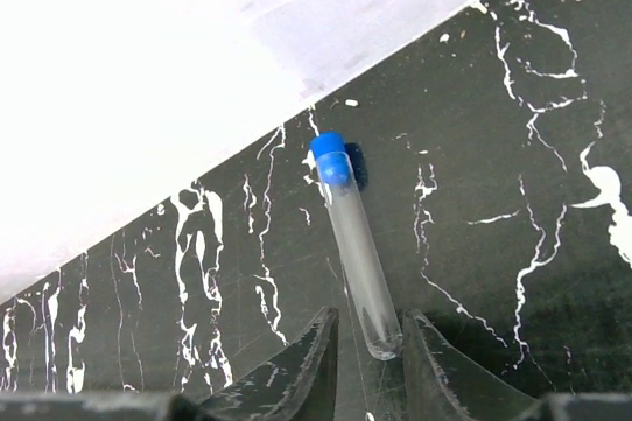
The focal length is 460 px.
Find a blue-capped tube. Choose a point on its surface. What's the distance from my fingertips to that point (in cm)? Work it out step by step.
Where the fingertips would meet: pixel (372, 323), depth ~ 14.9 cm
Blue-capped tube: pixel (366, 282), depth ~ 16.2 cm
Forward = object depth - fingertip depth = 16.2 - 14.9 = 1.3 cm
Right of the fingertips ~ -0.2 cm
Down from the fingertips ~ -1.3 cm
Total distance = sqrt(forward**2 + right**2 + down**2) = sqrt(1.3**2 + (-0.2)**2 + (-1.3)**2) = 1.8 cm
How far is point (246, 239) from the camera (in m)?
0.20
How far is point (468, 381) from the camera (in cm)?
8.7
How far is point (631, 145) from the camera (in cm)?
12.2
